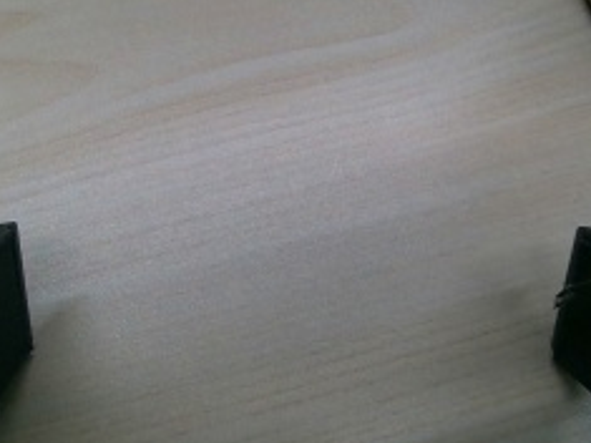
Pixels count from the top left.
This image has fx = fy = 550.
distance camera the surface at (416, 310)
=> About 10.6 cm.
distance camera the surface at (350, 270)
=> About 10.8 cm.
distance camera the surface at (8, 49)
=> About 12.4 cm.
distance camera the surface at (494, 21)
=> About 14.1 cm.
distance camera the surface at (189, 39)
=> About 13.1 cm.
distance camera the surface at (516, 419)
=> About 9.9 cm.
